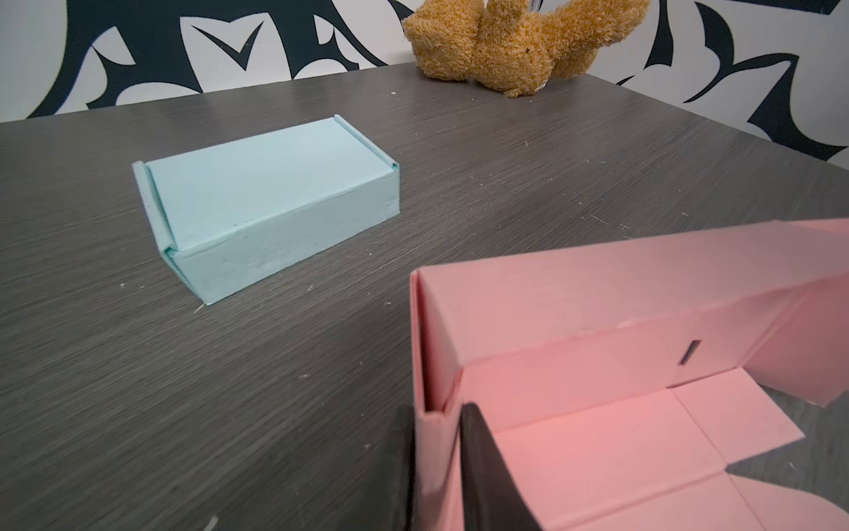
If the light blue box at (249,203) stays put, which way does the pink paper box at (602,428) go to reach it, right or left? Left
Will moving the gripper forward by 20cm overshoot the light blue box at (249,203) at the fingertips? Yes
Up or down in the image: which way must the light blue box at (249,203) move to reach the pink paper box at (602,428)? Down
